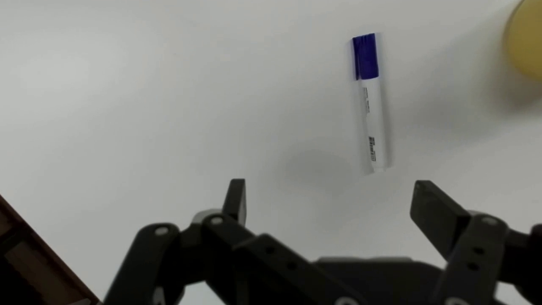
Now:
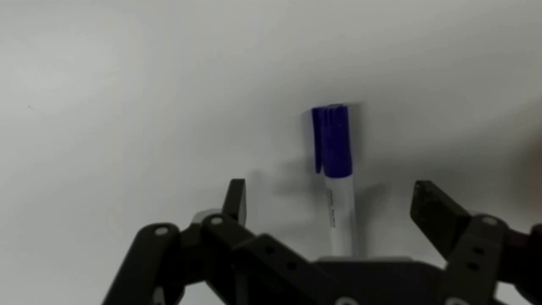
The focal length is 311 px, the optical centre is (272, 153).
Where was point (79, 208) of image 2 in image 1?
[203, 120]
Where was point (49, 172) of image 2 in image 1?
[184, 97]
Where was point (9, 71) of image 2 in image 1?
[163, 31]
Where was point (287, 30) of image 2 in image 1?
out of view
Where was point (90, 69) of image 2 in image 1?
[214, 26]
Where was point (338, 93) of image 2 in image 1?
[367, 27]
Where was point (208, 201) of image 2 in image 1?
[286, 107]
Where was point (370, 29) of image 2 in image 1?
out of view
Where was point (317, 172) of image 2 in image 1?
[356, 79]
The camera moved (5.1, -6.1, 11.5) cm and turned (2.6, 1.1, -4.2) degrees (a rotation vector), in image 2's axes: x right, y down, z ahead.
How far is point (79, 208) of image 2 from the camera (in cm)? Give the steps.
In image 1: (203, 120)
Lens distortion: small
Without the rotation = (203, 120) rotated by (-2.6, -1.1, 4.2) degrees = (199, 129)
Shift in x = 199 - 79 = 120 px
Pixels from centre = 199 - 272 = -73 px
Depth = (focal length · move right - pixels from centre · move ahead) / shift = (311 · 5.1 - (-73) · 11.5) / 120 = (1586.1 - (-839.5)) / 120 = 2425.6 / 120 = 20.2 cm
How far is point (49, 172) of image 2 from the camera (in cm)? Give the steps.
In image 1: (184, 97)
Lens distortion: small
Without the rotation = (184, 97) rotated by (-2.6, -1.1, 4.2) degrees = (182, 105)
Shift in x = 182 - 49 = 133 px
Pixels from centre = 182 - 272 = -90 px
Depth = (focal length · move right - pixels from centre · move ahead) / shift = (311 · 5.1 - (-90) · 11.5) / 133 = (1586.1 - (-1035)) / 133 = 2621.1 / 133 = 19.7 cm
